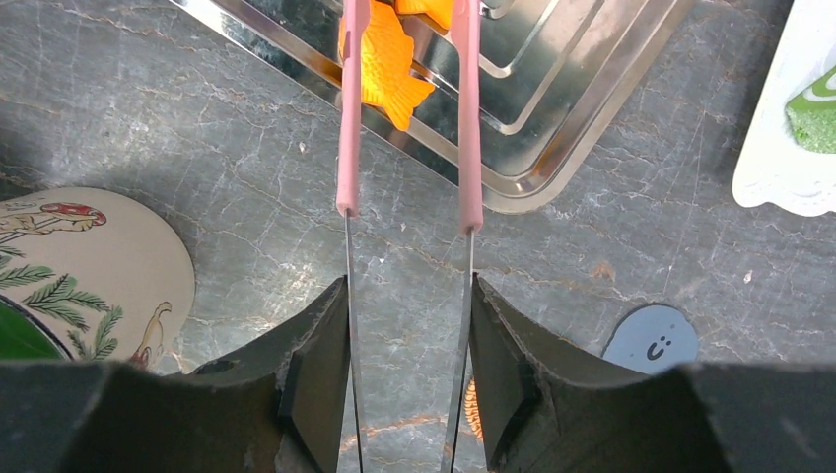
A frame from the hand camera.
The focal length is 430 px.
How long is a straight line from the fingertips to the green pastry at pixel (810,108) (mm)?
About 283 millimeters
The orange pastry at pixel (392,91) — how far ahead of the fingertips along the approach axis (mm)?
About 109 millimeters
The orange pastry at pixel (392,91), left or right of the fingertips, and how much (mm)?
Left 10 millimeters
